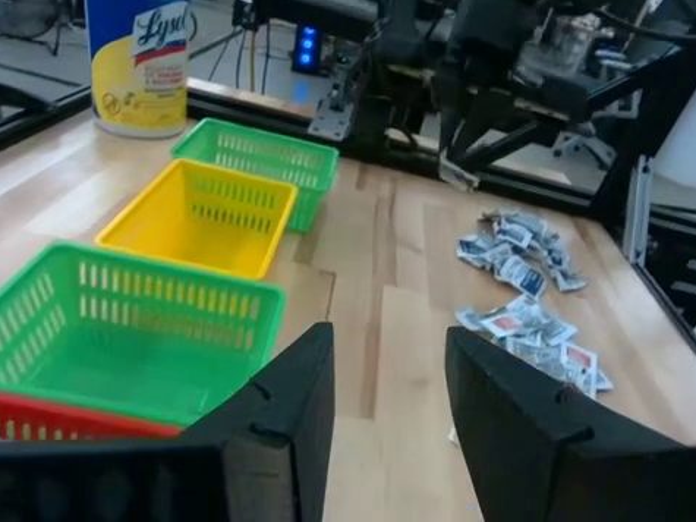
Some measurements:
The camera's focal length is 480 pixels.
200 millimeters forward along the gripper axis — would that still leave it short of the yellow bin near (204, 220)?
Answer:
Yes.
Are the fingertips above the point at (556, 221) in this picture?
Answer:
No.
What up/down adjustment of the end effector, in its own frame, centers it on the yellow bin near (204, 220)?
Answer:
Down 0.061 meters.
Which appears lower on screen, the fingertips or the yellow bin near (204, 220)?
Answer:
The fingertips.
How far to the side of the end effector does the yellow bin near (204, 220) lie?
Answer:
Left 0.152 meters.
